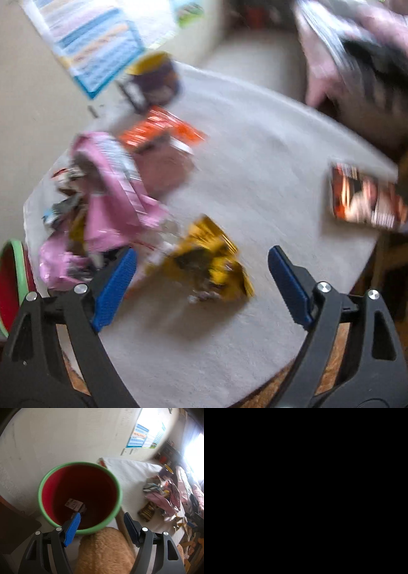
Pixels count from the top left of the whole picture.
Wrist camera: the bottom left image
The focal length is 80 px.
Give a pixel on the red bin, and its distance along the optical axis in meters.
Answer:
(80,490), 0.352 meters

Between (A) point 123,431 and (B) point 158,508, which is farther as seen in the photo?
(A) point 123,431

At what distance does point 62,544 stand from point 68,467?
25.4cm

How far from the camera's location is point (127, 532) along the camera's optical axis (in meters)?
0.192

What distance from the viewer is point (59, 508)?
30.1cm

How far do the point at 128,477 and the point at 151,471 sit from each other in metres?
0.221

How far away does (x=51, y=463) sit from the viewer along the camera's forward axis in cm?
31.6

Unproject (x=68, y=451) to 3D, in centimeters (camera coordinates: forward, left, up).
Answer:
(33.4, 17.5, 22.2)

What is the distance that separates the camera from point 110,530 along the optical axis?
19.3 centimetres

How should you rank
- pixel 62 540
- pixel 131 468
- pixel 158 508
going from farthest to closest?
pixel 131 468, pixel 158 508, pixel 62 540

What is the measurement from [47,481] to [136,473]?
1.205ft

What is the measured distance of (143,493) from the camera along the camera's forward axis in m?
0.284

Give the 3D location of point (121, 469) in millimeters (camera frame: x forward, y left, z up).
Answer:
(329, -87, 109)

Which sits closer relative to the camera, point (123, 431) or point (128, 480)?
point (128, 480)

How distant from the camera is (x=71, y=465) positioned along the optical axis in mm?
253

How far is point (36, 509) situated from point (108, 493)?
22.53 inches

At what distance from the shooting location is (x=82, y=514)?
35.1 centimetres

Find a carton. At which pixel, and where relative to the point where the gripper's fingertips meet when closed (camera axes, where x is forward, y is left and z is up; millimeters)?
[74,505], offset (219, 131, -21)

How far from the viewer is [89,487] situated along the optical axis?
0.339 m
